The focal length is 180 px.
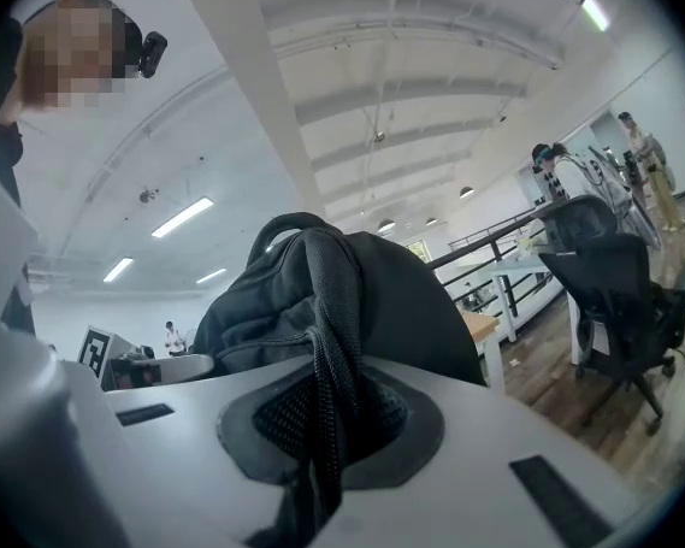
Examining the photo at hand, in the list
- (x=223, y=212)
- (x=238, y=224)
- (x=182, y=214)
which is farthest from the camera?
(x=238, y=224)

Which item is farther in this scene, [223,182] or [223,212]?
[223,212]

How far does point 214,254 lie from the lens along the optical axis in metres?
5.52

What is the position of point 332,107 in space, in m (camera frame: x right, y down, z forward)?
(-0.131, -2.506, 2.138)

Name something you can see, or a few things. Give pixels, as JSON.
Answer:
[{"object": "woven strap", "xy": [331, 318]}]

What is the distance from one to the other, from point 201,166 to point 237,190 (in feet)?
3.39

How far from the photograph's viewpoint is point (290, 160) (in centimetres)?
124.0

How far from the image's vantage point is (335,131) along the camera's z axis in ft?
9.30

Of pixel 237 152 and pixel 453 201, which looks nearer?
pixel 237 152

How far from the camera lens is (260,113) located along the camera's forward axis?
753mm

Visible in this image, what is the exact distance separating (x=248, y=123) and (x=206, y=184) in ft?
4.86

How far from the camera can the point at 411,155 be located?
173.37 inches

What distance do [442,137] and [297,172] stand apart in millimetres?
4793

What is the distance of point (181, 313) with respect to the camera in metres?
4.75

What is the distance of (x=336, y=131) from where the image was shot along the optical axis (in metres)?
2.85

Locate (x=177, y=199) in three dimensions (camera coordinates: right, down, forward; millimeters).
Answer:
(-3128, -1380, 2551)

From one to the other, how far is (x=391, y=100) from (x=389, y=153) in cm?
184.7

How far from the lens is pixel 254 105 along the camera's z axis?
686mm
